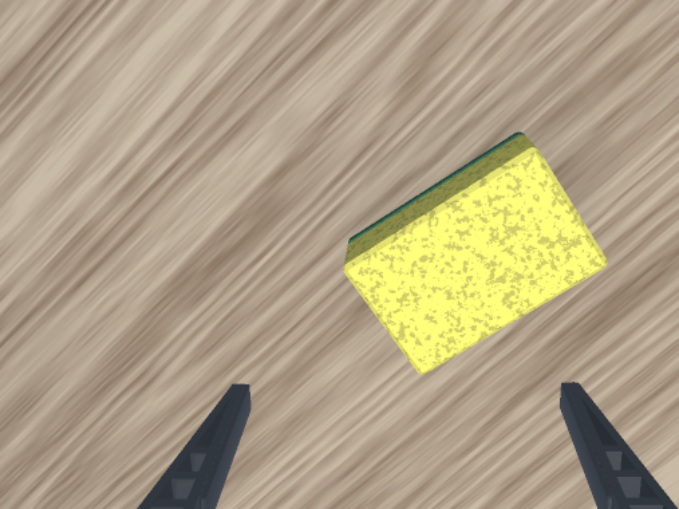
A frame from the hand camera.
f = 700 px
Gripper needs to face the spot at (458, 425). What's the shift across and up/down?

right 0.025 metres, down 0.105 metres

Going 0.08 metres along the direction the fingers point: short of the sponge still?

yes

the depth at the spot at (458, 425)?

0.319 metres

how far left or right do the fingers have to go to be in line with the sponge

right 0.026 metres

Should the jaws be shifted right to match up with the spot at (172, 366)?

no

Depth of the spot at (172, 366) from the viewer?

0.310 metres

